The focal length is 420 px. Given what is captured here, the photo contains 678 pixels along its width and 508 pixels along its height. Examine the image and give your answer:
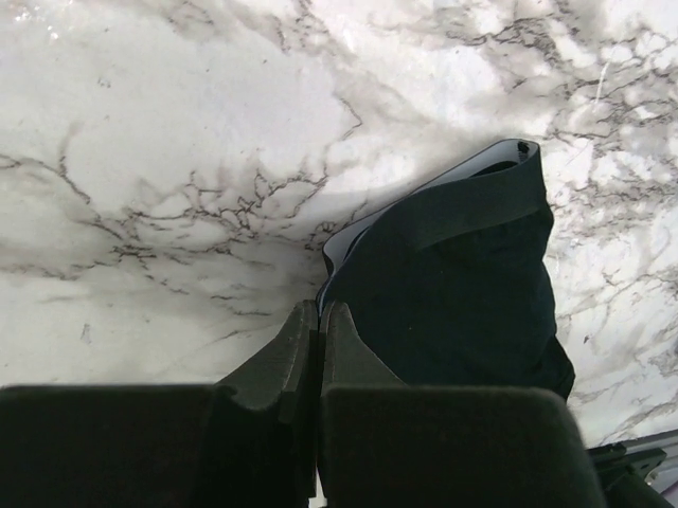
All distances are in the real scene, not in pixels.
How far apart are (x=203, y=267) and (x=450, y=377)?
6.82 inches

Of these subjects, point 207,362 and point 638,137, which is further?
point 638,137

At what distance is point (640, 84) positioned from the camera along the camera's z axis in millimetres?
227

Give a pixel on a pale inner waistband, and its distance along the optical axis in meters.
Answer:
(458, 174), 0.201 meters

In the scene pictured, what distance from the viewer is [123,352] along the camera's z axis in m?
0.176

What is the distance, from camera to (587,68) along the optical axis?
20.7 centimetres

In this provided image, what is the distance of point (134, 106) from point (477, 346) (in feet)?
0.744

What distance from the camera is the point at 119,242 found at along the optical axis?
0.510 feet

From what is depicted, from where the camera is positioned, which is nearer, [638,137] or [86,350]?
[86,350]

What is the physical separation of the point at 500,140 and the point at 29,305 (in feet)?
0.708

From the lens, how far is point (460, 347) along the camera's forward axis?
10.14 inches

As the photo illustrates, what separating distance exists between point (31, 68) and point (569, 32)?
0.716ft

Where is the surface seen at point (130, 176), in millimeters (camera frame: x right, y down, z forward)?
(-75, -30, 147)

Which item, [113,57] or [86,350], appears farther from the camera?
[86,350]

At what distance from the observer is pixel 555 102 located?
0.209 meters

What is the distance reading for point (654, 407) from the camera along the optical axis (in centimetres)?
45.3

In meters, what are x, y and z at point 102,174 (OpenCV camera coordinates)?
(-0.084, -0.030, 0.143)

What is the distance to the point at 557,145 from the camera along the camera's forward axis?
0.223 meters
